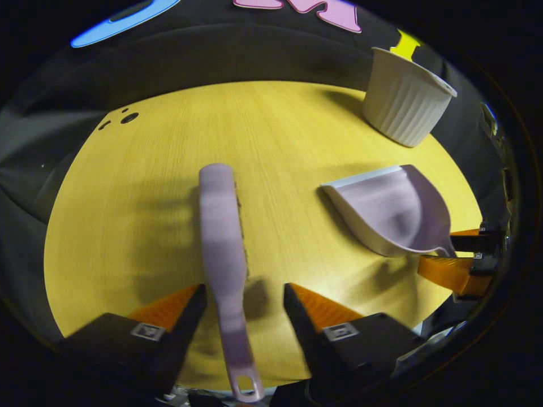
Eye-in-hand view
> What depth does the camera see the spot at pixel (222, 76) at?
42.7cm
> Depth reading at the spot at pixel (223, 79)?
44.4cm
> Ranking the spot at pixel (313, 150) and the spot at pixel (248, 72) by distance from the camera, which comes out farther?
the spot at pixel (248, 72)
